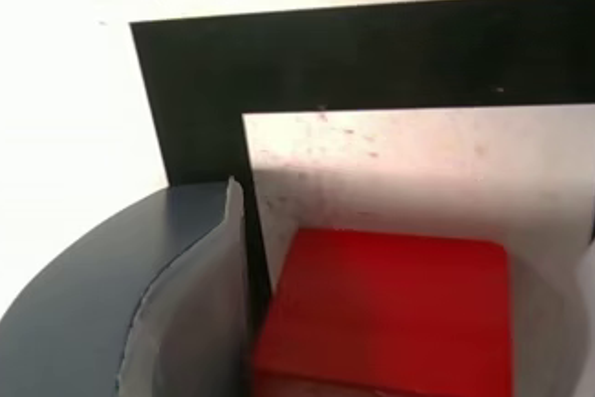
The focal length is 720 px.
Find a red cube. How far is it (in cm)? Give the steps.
Pixel: (383, 350)
Edge pixels: (257, 350), (511, 350)
Size in the image = 511 − 257 = 254 px
Real size ≈ 4.0 cm
Depth = focal length × real size / size in the image = 720 × 4.0 / 254 = 11.3 cm
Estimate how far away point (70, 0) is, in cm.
12.6
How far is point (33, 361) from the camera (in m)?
0.083
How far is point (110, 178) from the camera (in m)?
0.148
